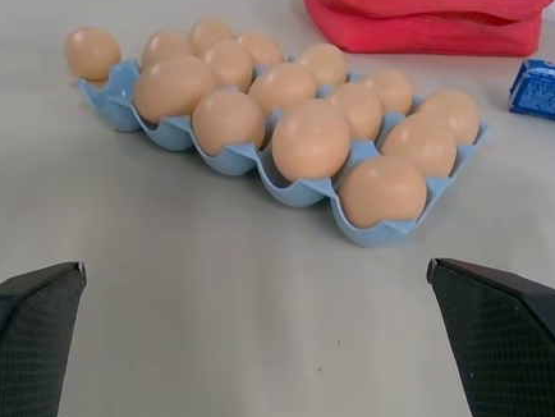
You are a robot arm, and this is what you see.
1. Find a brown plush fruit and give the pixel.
I can't find the brown plush fruit in this picture.
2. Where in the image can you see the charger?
I can't tell, because I don't see any charger.
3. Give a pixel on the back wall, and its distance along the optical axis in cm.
I can't see the back wall here.
4. What's the range from the camera to the point at <342, 224>? Give it in cm. Tell me briefly.
Around 26.5cm.
5. Give me the depth of the egg carton at <296, 191>. Give it in cm. Tell me briefly.
Around 27.0cm.
6. What's the camera's distance to the point at <339, 151>? Give it in cm. Tell me briefly.
27.1cm or so.
